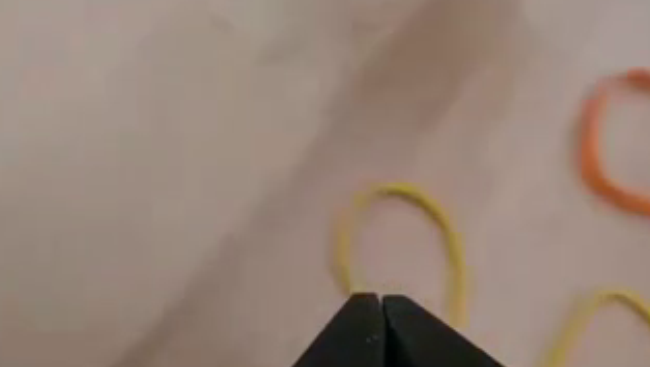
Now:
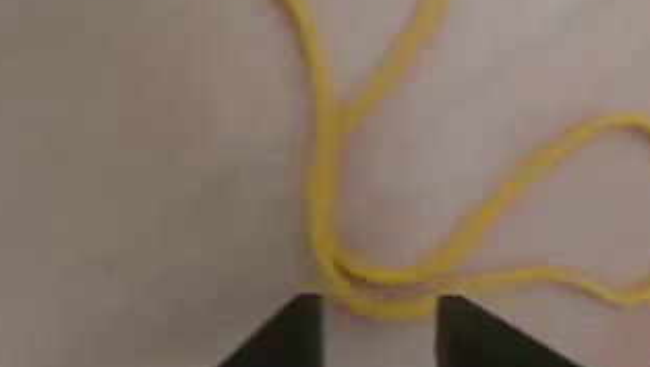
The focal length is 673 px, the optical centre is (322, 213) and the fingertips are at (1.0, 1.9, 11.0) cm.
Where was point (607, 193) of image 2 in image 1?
[613, 347]
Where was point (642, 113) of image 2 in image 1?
[607, 285]
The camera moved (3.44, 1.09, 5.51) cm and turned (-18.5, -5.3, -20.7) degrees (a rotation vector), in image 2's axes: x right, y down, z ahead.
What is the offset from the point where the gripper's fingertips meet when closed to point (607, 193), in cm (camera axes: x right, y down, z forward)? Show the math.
In image 1: (613, 347)
Lens distortion: small
Without the rotation = (613, 347) rotated by (18.5, 5.3, 20.7) degrees = (648, 239)
Shift in y = 239 - 193 = 46 px
Pixels from centre = 239 - 213 = 26 px
Depth = (focal length * move down - pixels from centre * move ahead) / shift = (673 * 1.09 - 26 * 5.51) / 46 = (733.57 - 143.26) / 46 = 590.31 / 46 = 12.8 cm
Right of the camera = (x - centre x) * depth / focal length = (607 - 322) * 12.8 / 673 = 5.4 cm
Down from the camera = (y - centre y) * depth / focal length = (193 - 213) * 12.8 / 673 = -0.4 cm
From the fingertips = (right, down, depth) - fingertips = (5.4, -0.4, 12.8) - (1.0, 1.9, 11.0) = (4.4, -2.3, 1.8) cm
Would closing now pinch that exact spot? no
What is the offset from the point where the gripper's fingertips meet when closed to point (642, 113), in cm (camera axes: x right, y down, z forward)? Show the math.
In image 1: (607, 285)
Lens distortion: small
Without the rotation = (607, 285) rotated by (18.5, 5.3, 20.7) degrees = (674, 181)
Shift in y = 181 - 113 = 68 px
Pixels from centre = 181 - 213 = -32 px
Depth = (focal length * move down - pixels from centre * move ahead) / shift = (673 * 1.09 - (-32) * 5.51) / 68 = (733.57 - (-176.32)) / 68 = 909.89 / 68 = 13.4 cm
Right of the camera = (x - centre x) * depth / focal length = (642 - 322) * 13.4 / 673 = 6.4 cm
Down from the camera = (y - centre y) * depth / focal length = (113 - 213) * 13.4 / 673 = -2.0 cm
From the fingertips = (right, down, depth) - fingertips = (6.4, -2.0, 13.4) - (1.0, 1.9, 11.0) = (5.4, -3.9, 2.4) cm
Would closing now pinch that exact spot? no
